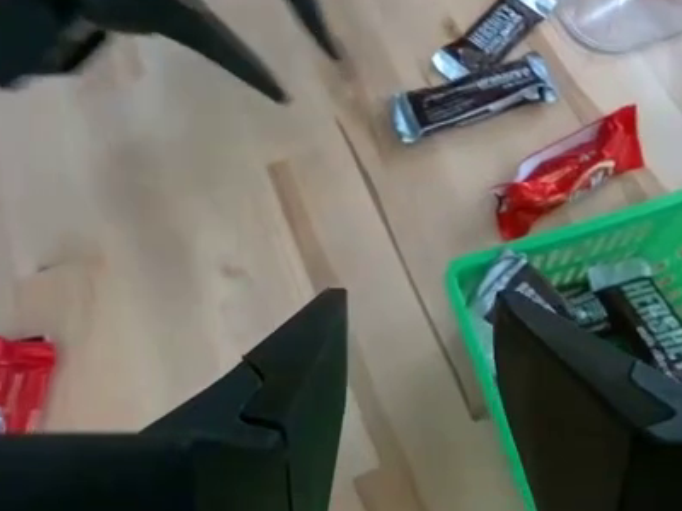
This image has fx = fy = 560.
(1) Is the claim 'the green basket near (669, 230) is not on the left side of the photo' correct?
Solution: yes
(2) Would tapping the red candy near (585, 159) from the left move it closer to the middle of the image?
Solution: no
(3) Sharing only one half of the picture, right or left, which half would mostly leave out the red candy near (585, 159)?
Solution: left
